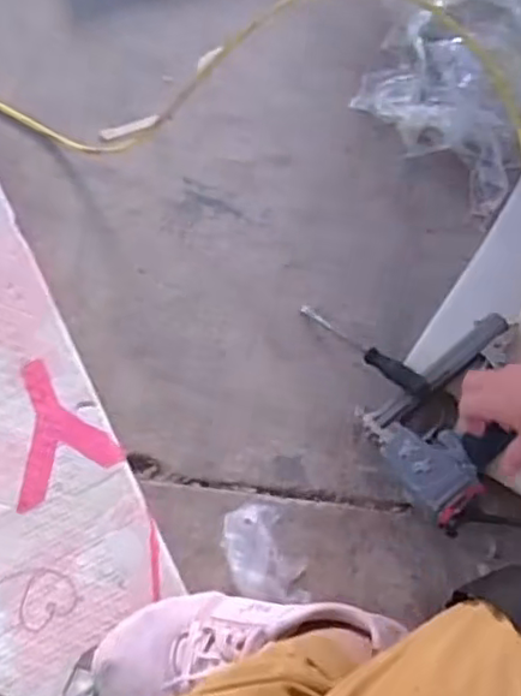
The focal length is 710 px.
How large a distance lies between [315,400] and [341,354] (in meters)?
0.058

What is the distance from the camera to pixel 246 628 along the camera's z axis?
0.571 metres

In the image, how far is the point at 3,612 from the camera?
64.1 cm

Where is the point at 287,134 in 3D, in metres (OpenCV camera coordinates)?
(0.034, -0.271, 0.881)

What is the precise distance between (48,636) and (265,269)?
0.421 m

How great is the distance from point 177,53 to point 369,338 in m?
0.499

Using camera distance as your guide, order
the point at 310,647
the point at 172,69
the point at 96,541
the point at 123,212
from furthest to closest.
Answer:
1. the point at 172,69
2. the point at 123,212
3. the point at 96,541
4. the point at 310,647

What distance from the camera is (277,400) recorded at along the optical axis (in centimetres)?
72.7

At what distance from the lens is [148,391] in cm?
73.8

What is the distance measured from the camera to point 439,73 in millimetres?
884

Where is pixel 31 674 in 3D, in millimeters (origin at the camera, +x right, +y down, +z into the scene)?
(-191, 271, 621)

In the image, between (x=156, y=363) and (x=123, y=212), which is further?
(x=123, y=212)

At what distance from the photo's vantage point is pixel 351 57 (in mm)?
942

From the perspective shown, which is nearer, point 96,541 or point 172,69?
point 96,541

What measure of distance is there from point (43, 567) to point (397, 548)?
320mm

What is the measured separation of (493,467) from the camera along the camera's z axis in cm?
67.1

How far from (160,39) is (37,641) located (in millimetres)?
778

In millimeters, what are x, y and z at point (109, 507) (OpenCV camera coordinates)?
(-140, 147, 677)

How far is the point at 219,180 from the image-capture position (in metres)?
0.860

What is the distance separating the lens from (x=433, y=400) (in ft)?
2.299

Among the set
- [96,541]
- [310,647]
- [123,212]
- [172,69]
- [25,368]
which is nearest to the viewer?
[310,647]

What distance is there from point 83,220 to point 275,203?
22.9cm

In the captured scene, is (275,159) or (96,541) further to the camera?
(275,159)
